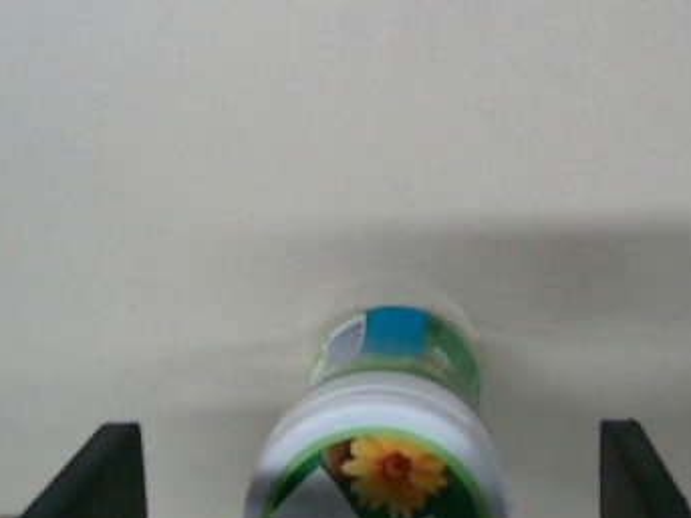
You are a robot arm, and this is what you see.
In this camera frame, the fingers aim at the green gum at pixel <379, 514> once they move down.
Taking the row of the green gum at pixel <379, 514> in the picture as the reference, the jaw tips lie above it.
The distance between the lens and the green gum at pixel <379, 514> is 6.0 in.
